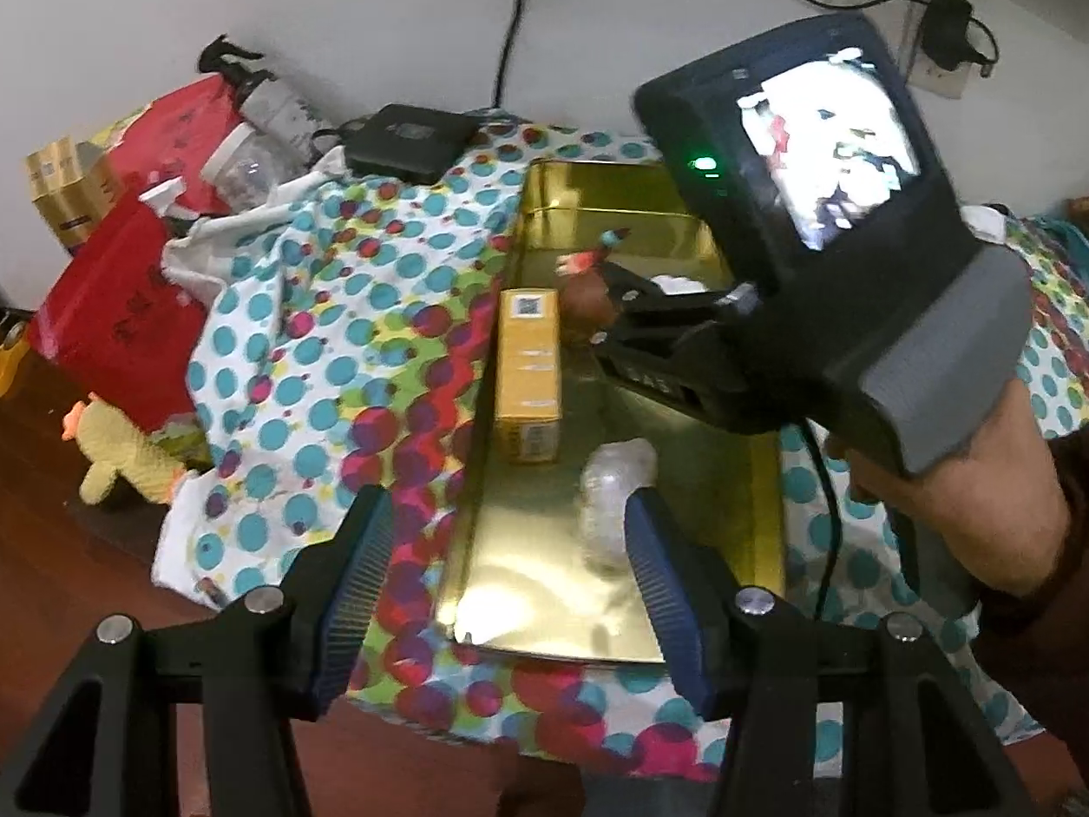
**Can I get the width of the box at pixel <528, 327>? I need it in mm. Roughly is fine.**
The estimated width of the box at pixel <528, 327> is 32mm.

**How much length does the box at pixel <528, 327> have? I need it in mm. Roughly is fine.**
At full length, the box at pixel <528, 327> measures close to 96mm.

